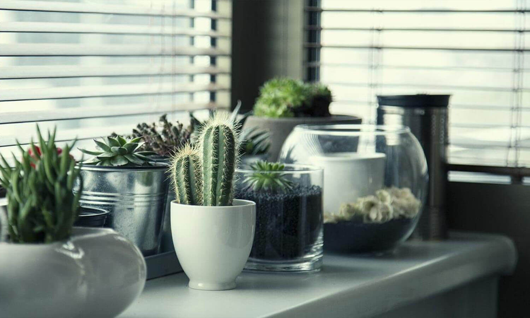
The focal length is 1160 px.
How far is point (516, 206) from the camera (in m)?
1.947
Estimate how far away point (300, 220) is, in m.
1.573
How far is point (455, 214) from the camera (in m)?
2.003
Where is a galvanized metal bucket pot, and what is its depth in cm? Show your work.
Location: (129, 201)
Endpoints: (81, 166), (161, 230)
Span in pixels = √((161 - 81)² + (230 - 166)²) = 102 px
Real span ≈ 13.3 cm
Distance = focal length × real span / span in pixels = 1160 × 13.3 / 102 = 151.3 cm
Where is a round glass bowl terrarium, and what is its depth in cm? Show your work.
Location: (363, 182)
Endpoints: (320, 125), (407, 237)
Span in pixels = √((407 - 320)² + (237 - 125)²) = 142 px
Real span ≈ 20.9 cm
Distance = focal length × real span / span in pixels = 1160 × 20.9 / 142 = 170.7 cm
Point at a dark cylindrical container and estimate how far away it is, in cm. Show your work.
Location: (432, 146)
Endpoints: (413, 95), (442, 237)
Span in pixels = √((442 - 413)² + (237 - 95)²) = 145 px
Real span ≈ 23.3 cm
Distance = focal length × real span / span in pixels = 1160 × 23.3 / 145 = 186.4 cm
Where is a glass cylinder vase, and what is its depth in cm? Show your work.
Location: (284, 217)
Endpoints: (279, 170), (291, 270)
Span in pixels = √((291 - 279)² + (270 - 170)²) = 101 px
Real span ≈ 13.7 cm
Distance = focal length × real span / span in pixels = 1160 × 13.7 / 101 = 157.3 cm
